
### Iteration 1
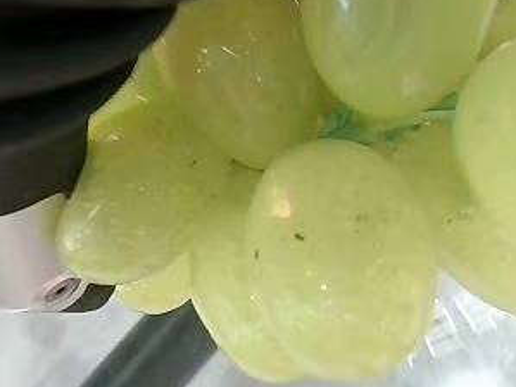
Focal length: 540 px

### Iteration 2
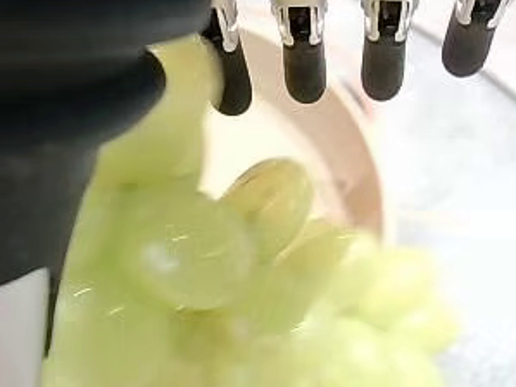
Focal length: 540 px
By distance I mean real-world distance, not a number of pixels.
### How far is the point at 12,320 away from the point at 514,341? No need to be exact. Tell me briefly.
Somewhere around 615 mm.

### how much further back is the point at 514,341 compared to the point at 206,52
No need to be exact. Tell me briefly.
About 433 mm further away.

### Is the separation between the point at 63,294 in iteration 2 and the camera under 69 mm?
no

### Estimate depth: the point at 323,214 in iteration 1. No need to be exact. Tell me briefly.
Roughly 76 mm from the viewpoint.

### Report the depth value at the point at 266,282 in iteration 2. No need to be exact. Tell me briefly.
Around 155 mm.

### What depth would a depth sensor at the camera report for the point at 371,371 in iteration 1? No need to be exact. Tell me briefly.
Maybe 84 mm.

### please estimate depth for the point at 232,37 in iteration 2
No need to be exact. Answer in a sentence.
The point at 232,37 in iteration 2 sits about 142 mm away.

